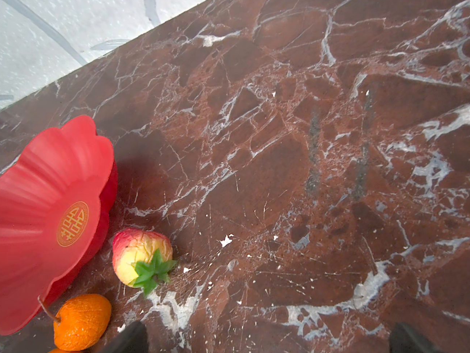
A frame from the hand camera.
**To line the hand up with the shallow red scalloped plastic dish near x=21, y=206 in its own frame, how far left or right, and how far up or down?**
left by 353 millimeters, down by 91 millimeters

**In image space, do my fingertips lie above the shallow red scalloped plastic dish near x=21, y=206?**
no

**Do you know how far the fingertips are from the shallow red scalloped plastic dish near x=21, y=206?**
444 millimeters

